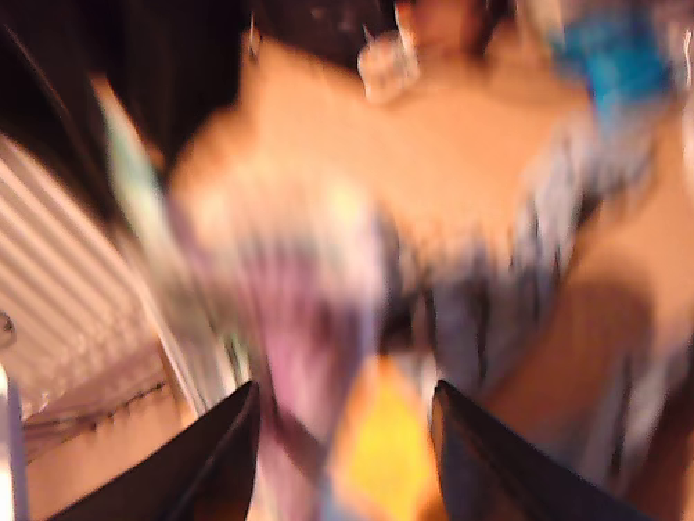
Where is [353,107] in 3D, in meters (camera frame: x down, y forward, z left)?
(-0.162, 0.665, -0.007)

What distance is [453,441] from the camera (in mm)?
112

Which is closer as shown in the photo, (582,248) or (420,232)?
(582,248)

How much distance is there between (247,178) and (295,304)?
0.658ft

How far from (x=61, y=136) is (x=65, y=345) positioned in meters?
1.326

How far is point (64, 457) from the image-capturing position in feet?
4.879

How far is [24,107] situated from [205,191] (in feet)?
1.629

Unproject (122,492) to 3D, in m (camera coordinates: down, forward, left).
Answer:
(0.032, 0.085, 0.031)

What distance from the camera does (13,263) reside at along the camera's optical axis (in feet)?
3.856

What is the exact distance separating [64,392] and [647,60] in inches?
53.56

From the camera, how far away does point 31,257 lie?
118.4cm

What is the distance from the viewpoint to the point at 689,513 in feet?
1.101

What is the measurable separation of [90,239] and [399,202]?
2.846ft

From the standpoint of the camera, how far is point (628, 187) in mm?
481

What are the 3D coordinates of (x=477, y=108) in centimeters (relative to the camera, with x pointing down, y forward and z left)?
(-14.3, 59.7, -12.3)

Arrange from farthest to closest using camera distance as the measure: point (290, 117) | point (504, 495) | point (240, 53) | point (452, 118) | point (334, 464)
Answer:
point (290, 117)
point (452, 118)
point (334, 464)
point (240, 53)
point (504, 495)

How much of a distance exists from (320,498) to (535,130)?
35.4cm

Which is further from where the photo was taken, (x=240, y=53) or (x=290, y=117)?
(x=290, y=117)

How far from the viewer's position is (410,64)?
2.196ft

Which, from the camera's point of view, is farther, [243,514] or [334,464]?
[334,464]

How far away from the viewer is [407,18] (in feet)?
2.217

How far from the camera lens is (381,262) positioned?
480 mm

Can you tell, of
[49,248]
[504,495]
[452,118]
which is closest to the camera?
[504,495]
